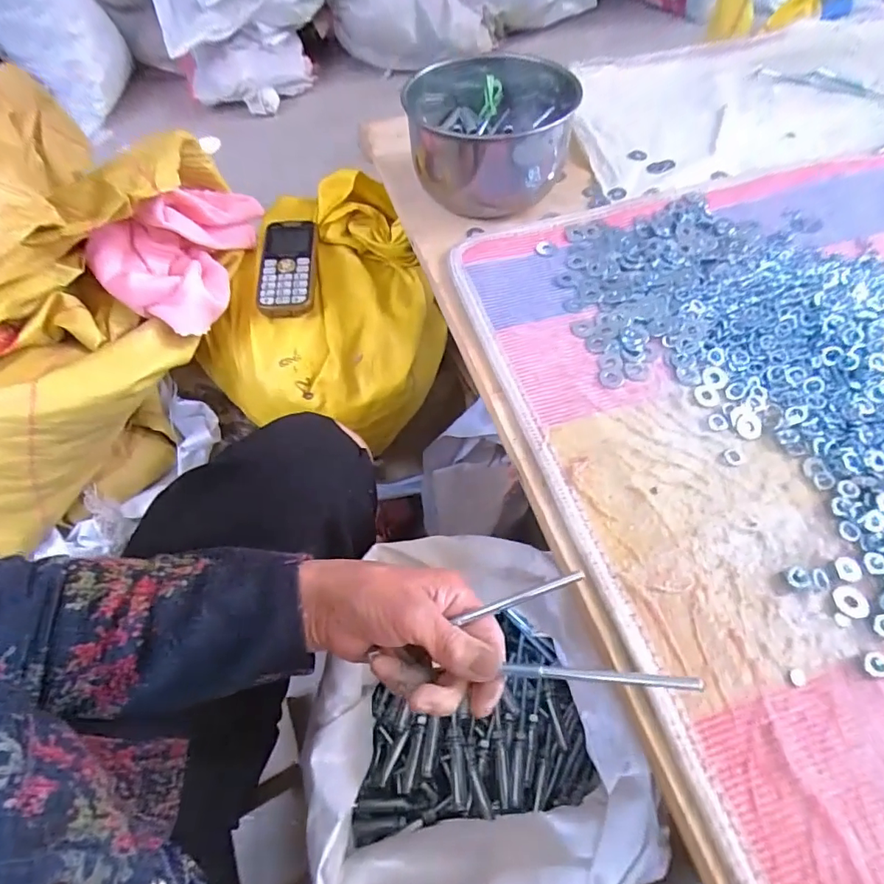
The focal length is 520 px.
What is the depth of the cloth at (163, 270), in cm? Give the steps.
Opposite edges: (85, 244), (255, 243)
Physical size parallel to the image plane ≈ 17.6 cm
Size in the image = √((255 − 85)² + (244 − 243)²) = 170 px
Distance from the camera = focal length × physical size ÷ size in the image = 520 × 17.6 ÷ 170 = 53.8 cm
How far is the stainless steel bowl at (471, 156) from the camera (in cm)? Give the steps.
Opposite edges: (401, 100), (582, 100)
Physical size parallel to the image plane ≈ 19.3 cm
Size in the image = 582 − 401 = 181 px
Distance from the camera = focal length × physical size ÷ size in the image = 520 × 19.3 ÷ 181 = 55.4 cm
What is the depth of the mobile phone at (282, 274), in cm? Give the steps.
Opposite edges: (292, 220), (282, 317)
Physical size parallel to the image plane ≈ 10.4 cm
Size in the image = √((292 − 282)² + (317 − 220)²) = 98 px
Distance from the camera = focal length × physical size ÷ size in the image = 520 × 10.4 ÷ 98 = 55.2 cm
